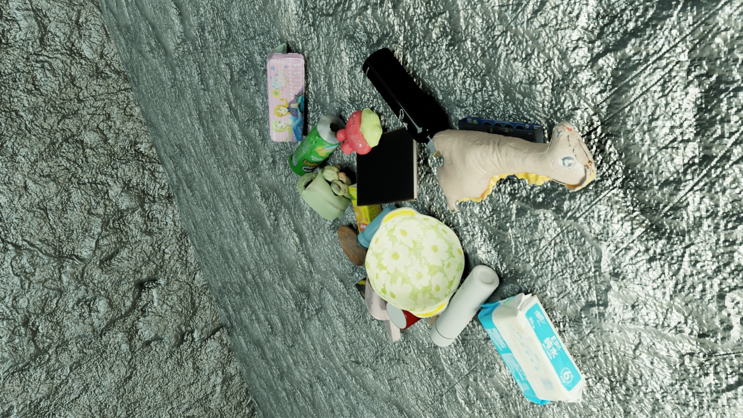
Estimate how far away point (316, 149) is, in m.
1.212
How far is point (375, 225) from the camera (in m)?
1.136
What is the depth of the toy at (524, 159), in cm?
78.2
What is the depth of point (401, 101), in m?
0.898
